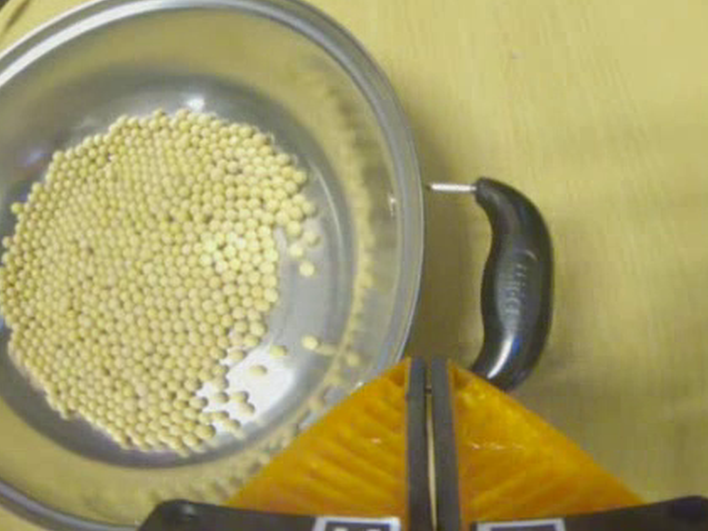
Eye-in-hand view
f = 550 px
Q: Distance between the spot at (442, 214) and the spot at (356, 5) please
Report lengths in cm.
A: ~16.9 cm
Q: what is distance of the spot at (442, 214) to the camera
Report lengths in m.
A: ~0.244 m
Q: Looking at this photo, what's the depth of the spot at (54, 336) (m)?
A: ~0.258 m
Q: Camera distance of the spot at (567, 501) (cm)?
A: ~8.6 cm
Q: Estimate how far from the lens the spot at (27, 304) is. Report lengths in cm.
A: ~26.8 cm
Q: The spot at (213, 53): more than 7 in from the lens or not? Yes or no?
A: Yes
